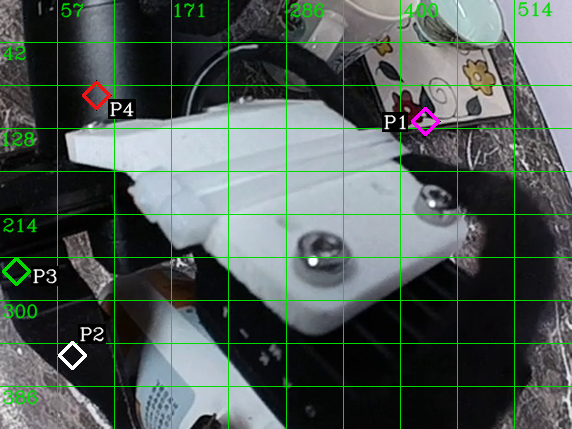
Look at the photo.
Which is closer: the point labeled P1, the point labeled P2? point labeled P2
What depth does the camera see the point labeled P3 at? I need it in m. 0.095
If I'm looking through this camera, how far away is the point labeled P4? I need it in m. 0.097
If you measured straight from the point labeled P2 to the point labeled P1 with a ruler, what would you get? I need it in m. 0.413
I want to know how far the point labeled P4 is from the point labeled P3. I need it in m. 0.045
